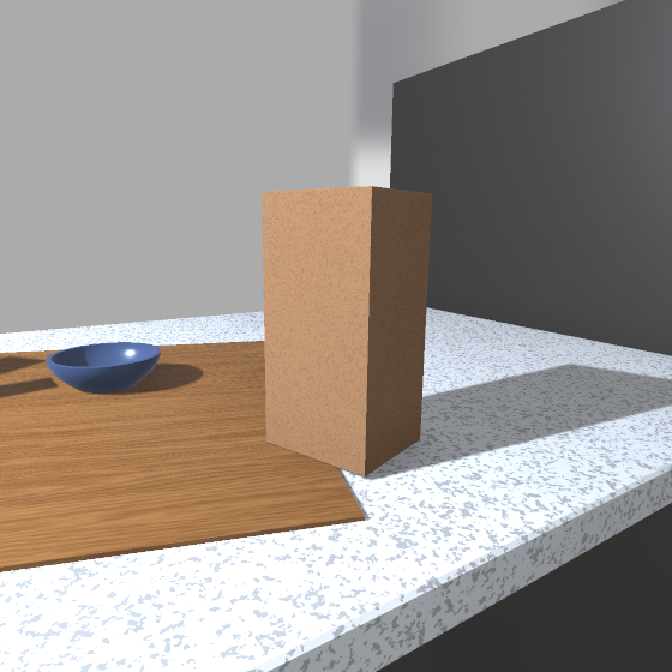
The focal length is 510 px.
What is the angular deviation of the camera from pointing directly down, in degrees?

78 deg

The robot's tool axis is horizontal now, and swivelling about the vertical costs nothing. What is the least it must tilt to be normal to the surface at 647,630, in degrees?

0 deg

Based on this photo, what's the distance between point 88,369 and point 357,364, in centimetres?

23 centimetres

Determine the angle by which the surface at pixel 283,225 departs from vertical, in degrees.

0 deg

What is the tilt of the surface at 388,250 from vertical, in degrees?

0 deg

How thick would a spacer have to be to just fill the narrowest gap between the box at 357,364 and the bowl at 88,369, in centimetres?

14 centimetres

